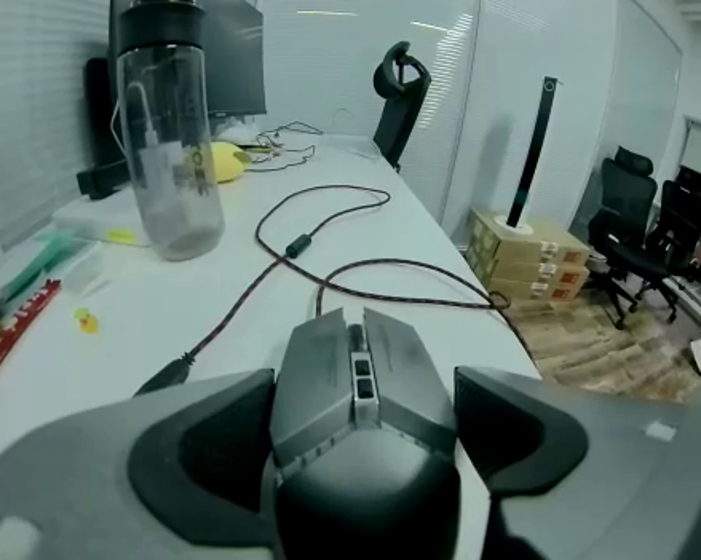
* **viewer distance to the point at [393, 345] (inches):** 4.2
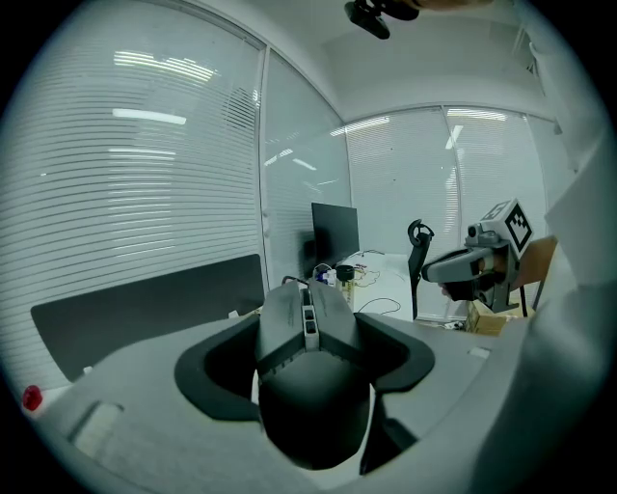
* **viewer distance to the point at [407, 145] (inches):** 48.2
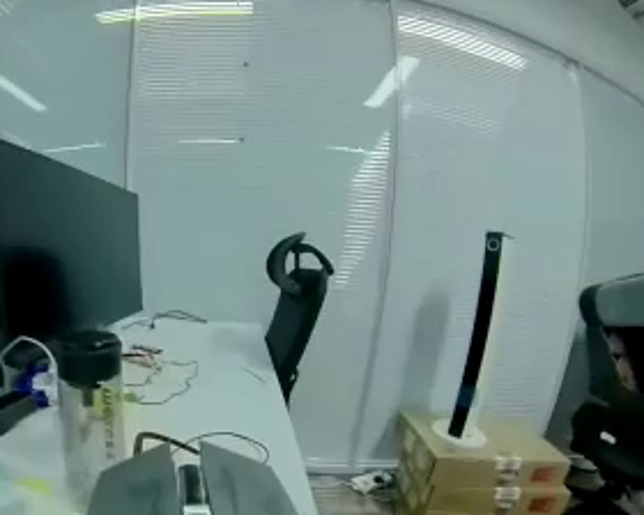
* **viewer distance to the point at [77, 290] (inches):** 23.3
